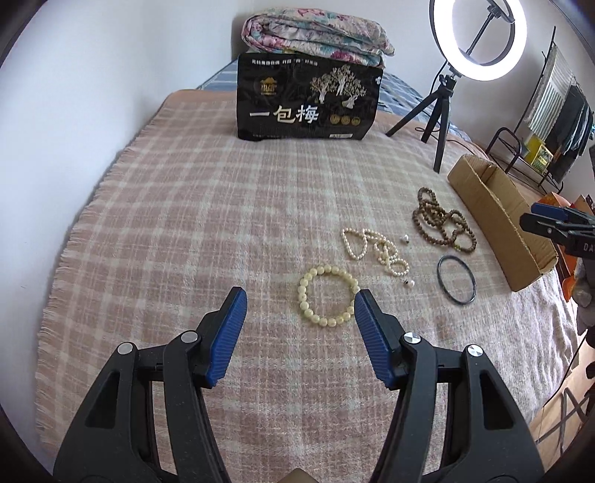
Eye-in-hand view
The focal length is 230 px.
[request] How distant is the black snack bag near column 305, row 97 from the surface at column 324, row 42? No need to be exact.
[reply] 857 millimetres
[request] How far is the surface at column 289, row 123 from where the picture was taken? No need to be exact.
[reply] 334 millimetres
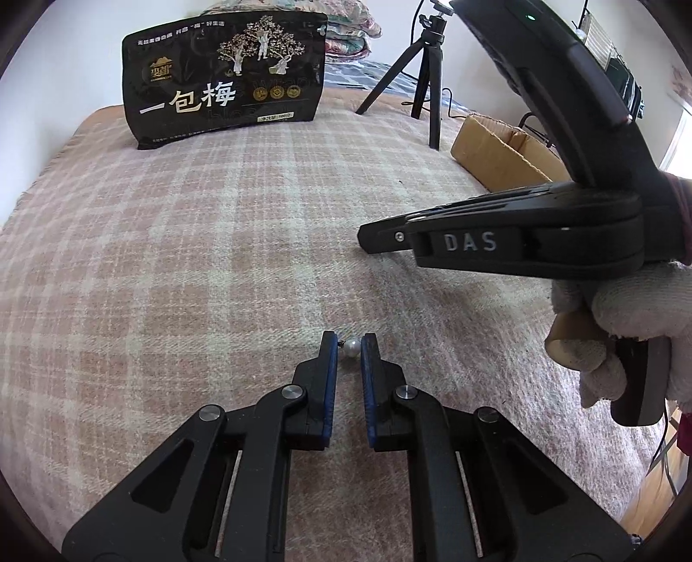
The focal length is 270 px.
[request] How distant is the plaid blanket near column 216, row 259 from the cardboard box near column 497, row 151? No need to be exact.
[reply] 273 millimetres
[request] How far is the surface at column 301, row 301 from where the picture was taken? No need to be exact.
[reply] 136 millimetres
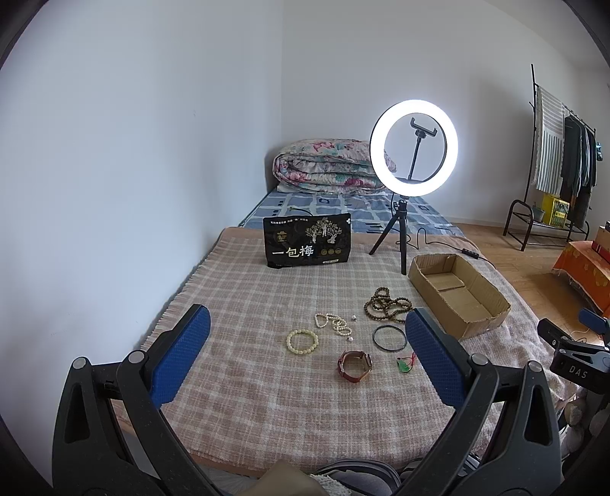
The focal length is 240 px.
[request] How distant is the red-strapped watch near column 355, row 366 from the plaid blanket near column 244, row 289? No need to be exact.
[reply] 314 millimetres
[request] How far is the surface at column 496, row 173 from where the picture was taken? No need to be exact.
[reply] 1623 millimetres
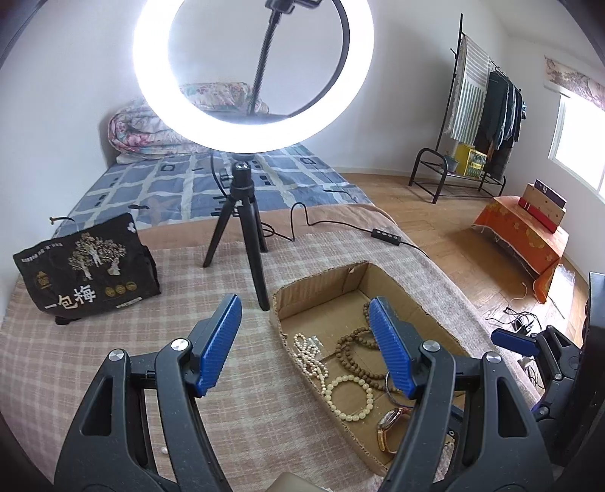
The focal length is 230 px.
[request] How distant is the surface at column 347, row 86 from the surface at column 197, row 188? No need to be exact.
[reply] 557 millimetres
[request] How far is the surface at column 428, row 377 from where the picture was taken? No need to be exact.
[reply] 58 millimetres
